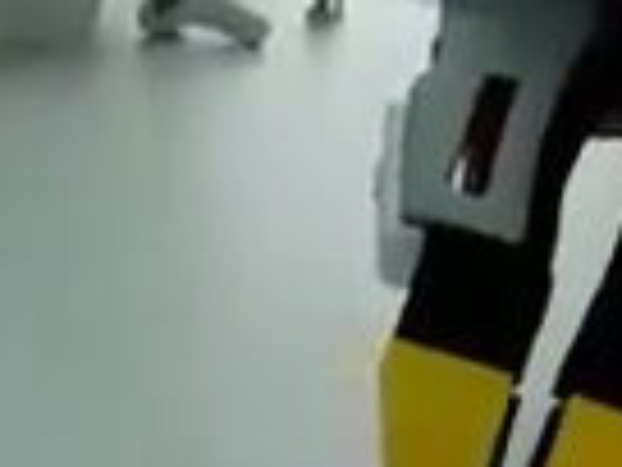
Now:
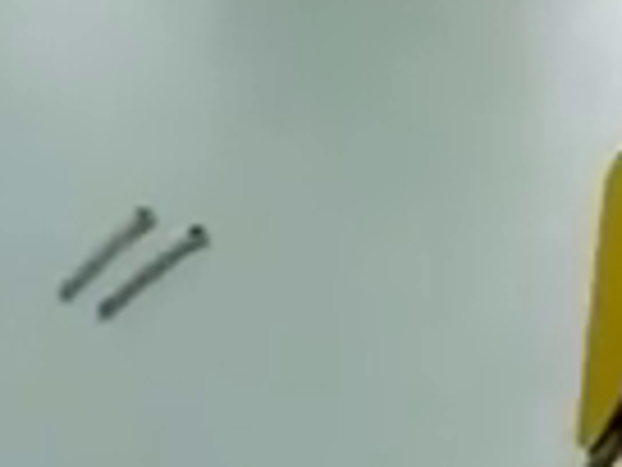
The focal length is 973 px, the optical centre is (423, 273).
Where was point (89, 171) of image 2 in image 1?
out of view
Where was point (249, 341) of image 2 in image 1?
out of view
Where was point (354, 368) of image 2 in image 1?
out of view
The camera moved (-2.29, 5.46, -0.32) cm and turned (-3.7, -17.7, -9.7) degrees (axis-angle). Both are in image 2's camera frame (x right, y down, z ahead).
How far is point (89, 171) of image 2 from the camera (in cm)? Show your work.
Same point in image 1: out of view, so can't triangulate
Depth ~ 32.7 cm
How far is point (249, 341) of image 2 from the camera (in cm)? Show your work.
Same point in image 1: out of view, so can't triangulate
Depth ~ 26.0 cm
